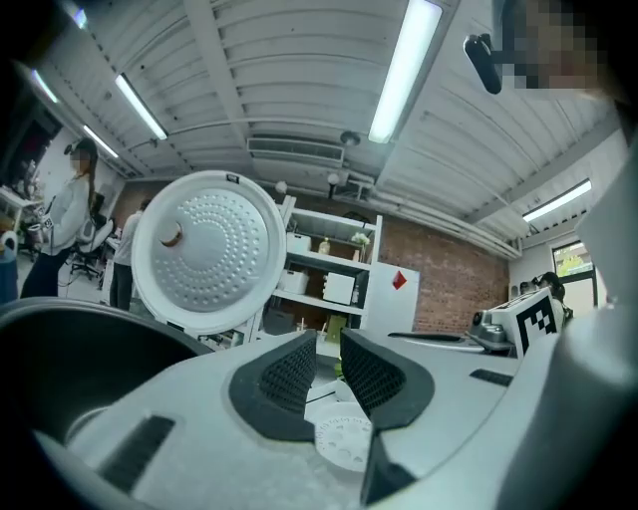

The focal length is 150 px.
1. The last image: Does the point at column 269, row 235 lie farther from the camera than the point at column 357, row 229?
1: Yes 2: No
2: No
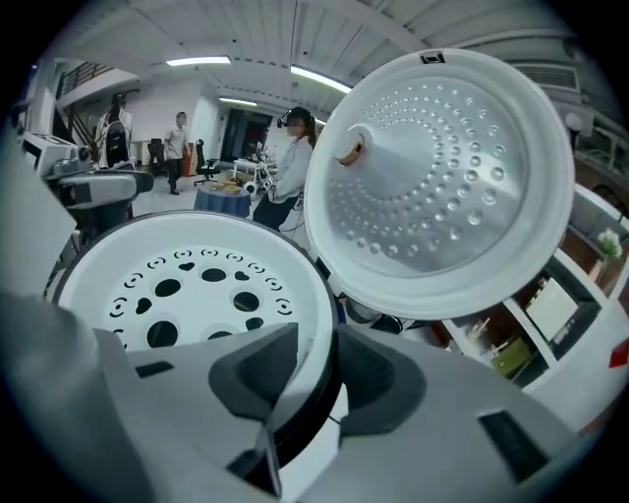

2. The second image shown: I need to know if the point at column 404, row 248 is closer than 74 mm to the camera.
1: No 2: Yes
1: No
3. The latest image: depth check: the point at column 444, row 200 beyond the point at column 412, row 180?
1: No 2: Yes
1: No
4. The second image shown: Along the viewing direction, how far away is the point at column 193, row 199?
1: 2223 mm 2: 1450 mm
1: 2223 mm
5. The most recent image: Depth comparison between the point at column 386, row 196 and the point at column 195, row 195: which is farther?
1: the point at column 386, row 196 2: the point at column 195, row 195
2: the point at column 195, row 195
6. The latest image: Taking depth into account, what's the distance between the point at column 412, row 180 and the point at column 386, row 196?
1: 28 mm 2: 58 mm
1: 28 mm
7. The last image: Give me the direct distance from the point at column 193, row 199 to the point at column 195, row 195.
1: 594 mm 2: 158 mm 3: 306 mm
3: 306 mm
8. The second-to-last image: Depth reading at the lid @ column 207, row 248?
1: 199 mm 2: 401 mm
1: 199 mm
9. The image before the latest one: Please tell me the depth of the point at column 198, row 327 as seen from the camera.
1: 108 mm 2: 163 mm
2: 163 mm
